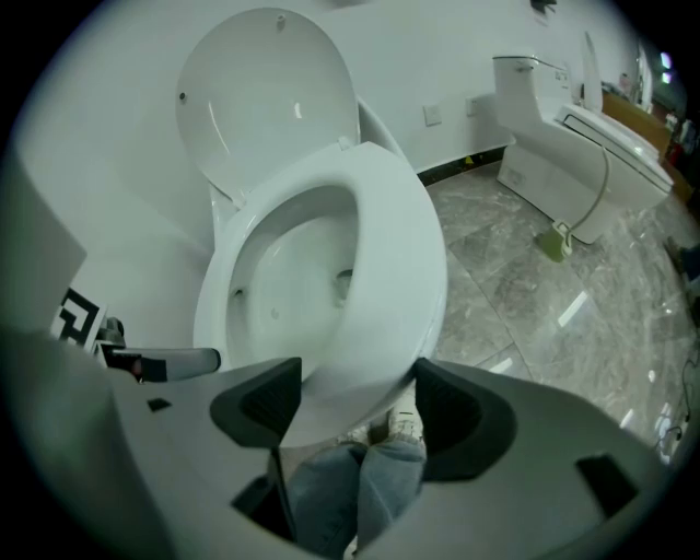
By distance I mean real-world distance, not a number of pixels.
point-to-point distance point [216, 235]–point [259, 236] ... 12 cm
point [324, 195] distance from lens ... 27 cm
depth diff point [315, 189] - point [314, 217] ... -8 cm
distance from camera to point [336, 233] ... 37 cm
